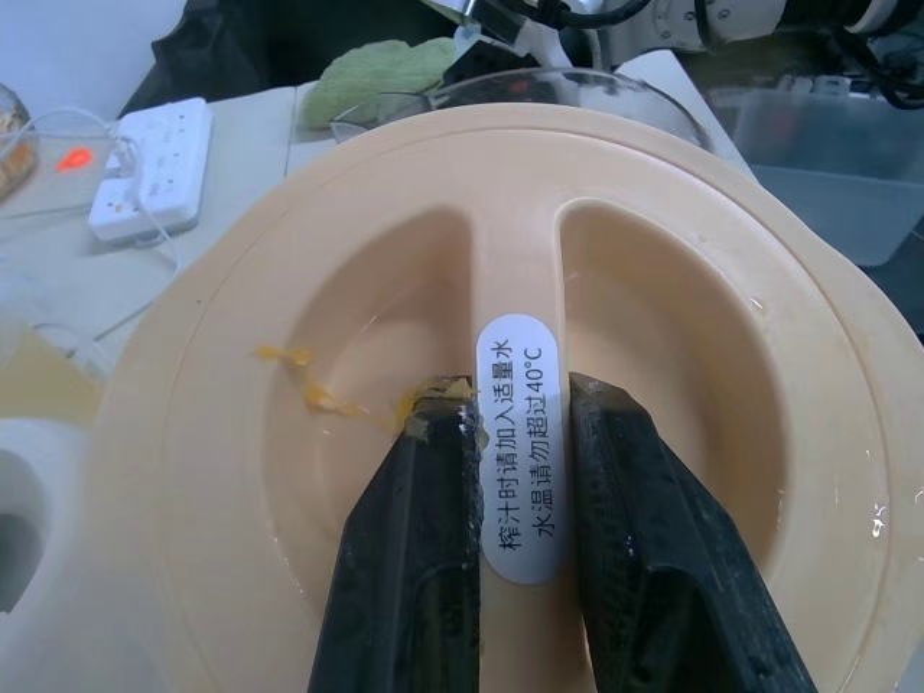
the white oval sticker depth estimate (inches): 3
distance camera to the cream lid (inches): 4
